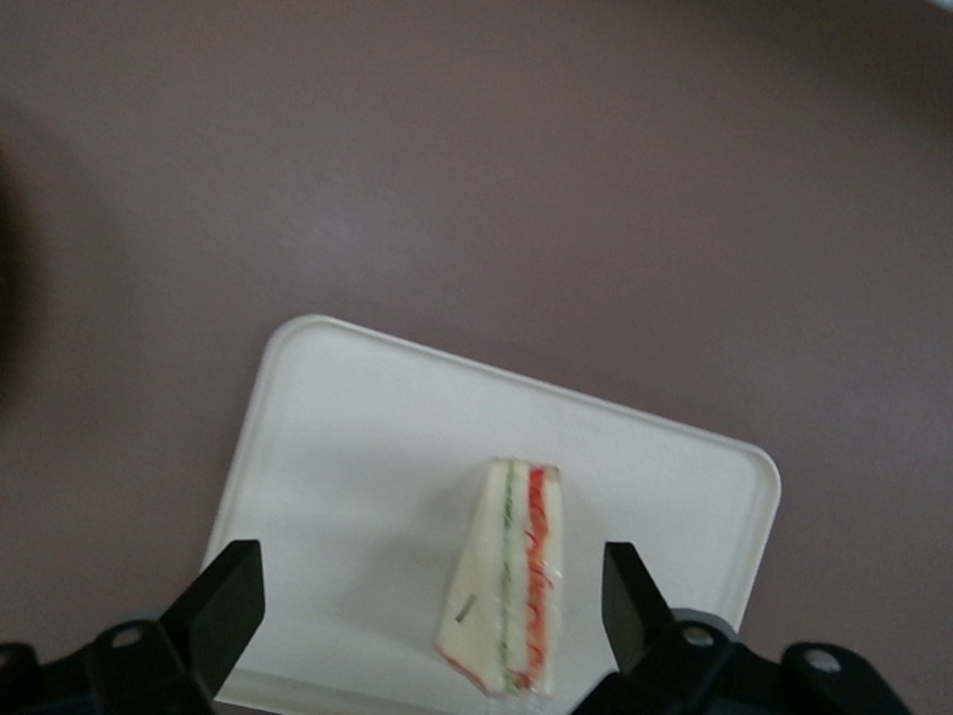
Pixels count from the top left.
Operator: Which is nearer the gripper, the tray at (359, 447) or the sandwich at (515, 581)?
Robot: the sandwich
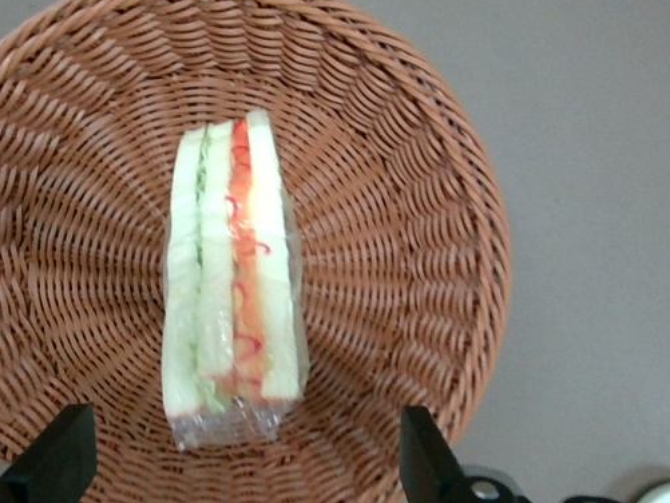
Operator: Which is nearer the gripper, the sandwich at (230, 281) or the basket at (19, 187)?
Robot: the sandwich
